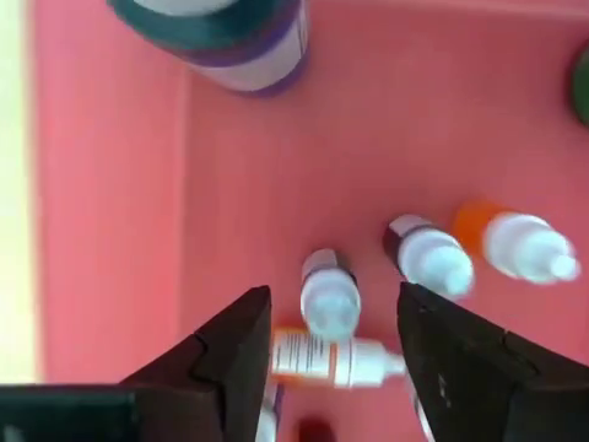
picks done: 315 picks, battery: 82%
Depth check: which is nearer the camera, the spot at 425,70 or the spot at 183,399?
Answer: The spot at 183,399
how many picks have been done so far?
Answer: 315 picks
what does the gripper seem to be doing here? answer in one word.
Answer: grasping
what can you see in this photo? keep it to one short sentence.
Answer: a black gripper, several small white-capped bottles, a bigger dark-topped container and a red surface.
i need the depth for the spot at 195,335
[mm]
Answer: 74 mm
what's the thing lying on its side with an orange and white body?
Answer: it looks like a small bottle with a white cap.
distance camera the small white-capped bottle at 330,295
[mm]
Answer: 116 mm
